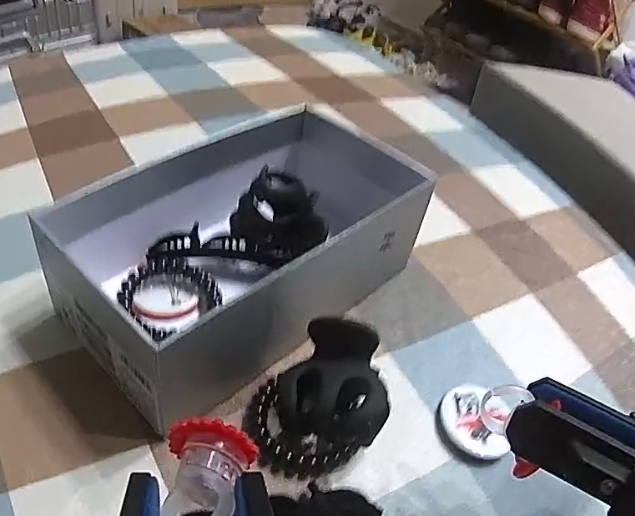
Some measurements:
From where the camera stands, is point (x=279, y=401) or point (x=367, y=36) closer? point (x=279, y=401)
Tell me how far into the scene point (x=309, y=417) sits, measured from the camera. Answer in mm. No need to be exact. 195 mm
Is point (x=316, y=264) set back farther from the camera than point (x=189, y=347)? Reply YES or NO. YES
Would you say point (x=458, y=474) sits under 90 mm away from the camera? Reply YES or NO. NO
